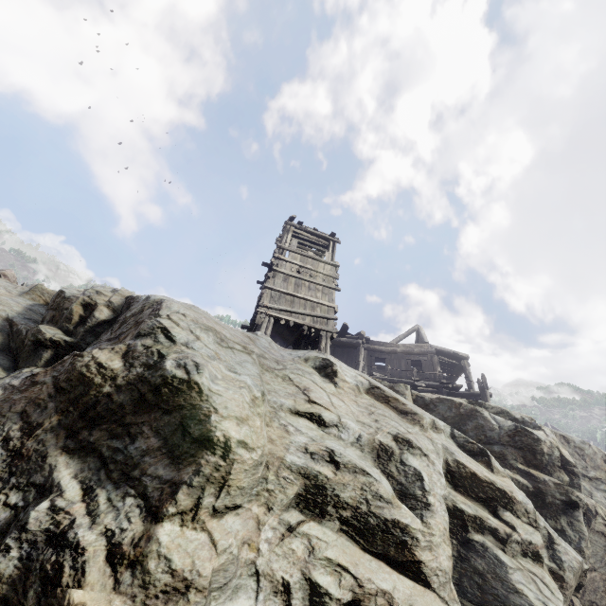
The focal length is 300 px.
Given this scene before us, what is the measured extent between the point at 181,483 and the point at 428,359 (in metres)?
20.7

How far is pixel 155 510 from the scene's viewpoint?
2.39 metres

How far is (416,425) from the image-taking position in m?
5.27

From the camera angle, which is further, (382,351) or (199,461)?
(382,351)

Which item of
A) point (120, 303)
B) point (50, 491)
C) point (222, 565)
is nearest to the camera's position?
point (222, 565)

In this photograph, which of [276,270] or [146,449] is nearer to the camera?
[146,449]

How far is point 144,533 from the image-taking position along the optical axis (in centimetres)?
231

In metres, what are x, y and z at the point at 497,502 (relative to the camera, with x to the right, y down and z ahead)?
(3.24, 3.32, 5.04)

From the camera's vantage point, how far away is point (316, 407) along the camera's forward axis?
14.4 feet

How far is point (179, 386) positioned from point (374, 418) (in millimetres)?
3305

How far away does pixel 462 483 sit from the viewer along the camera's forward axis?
503 cm

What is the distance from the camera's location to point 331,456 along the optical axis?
3635 mm

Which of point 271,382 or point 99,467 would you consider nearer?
point 99,467

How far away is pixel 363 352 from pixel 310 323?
23.6 ft

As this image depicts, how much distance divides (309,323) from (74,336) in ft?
33.1

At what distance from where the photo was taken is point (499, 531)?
15.5ft

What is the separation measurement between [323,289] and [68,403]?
41.5ft

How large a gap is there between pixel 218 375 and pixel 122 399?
934 millimetres

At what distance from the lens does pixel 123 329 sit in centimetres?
418

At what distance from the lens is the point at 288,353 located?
6309 mm

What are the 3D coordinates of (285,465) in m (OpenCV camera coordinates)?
(-0.20, 1.85, 3.45)

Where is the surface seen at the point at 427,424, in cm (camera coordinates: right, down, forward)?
(236, 230, 574)

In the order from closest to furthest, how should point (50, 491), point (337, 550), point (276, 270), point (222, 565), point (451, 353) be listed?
point (222, 565) → point (50, 491) → point (337, 550) → point (276, 270) → point (451, 353)
